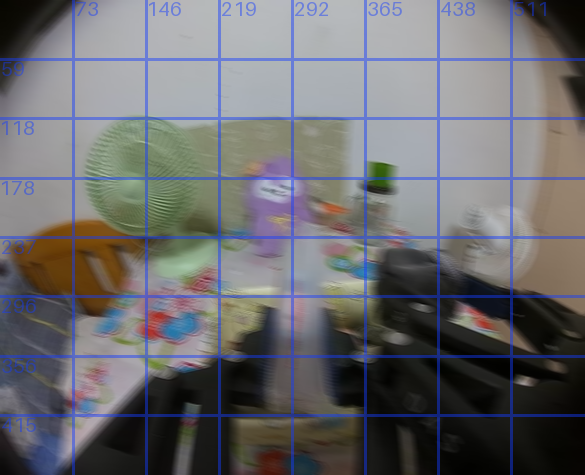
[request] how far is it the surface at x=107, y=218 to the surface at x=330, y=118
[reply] 525 mm
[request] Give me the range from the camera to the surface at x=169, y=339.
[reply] 292 mm
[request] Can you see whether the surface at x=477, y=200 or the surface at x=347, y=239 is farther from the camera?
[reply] The surface at x=477, y=200
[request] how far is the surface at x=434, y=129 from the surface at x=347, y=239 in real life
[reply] 437 mm
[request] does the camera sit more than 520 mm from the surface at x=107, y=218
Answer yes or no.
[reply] No
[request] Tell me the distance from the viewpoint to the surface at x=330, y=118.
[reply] 464 mm
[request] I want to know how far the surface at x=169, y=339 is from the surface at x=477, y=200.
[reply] 1015 mm
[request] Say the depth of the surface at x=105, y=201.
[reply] 276 mm
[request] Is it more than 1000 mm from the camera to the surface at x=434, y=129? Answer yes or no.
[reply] No
